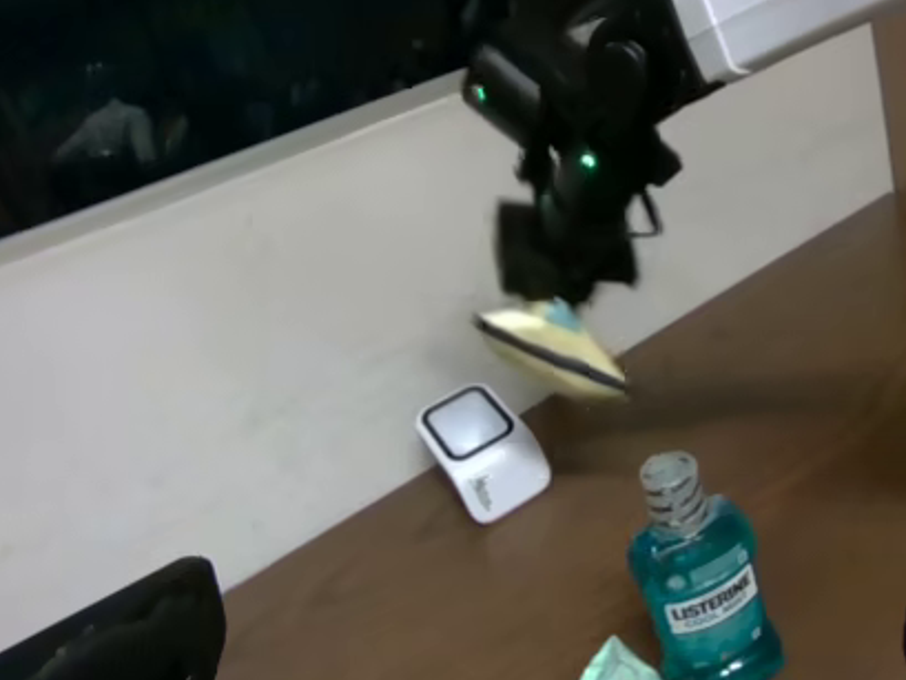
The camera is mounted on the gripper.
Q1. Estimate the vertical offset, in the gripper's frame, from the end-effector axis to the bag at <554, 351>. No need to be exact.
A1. Go 16 cm down.

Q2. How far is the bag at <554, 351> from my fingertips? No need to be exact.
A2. About 42 cm straight-line.

